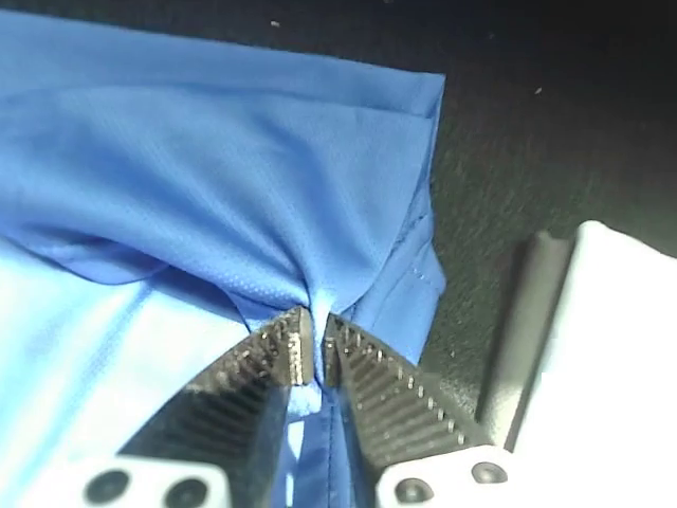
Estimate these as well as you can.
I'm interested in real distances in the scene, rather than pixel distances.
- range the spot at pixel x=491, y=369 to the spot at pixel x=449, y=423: 0.086 meters
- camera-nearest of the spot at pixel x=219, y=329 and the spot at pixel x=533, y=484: the spot at pixel x=533, y=484
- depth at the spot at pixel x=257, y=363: 0.109 meters
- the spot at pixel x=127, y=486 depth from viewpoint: 0.071 meters
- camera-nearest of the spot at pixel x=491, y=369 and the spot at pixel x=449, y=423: the spot at pixel x=449, y=423
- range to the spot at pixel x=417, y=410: 0.094 meters
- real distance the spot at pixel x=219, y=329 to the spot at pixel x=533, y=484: 0.097 meters
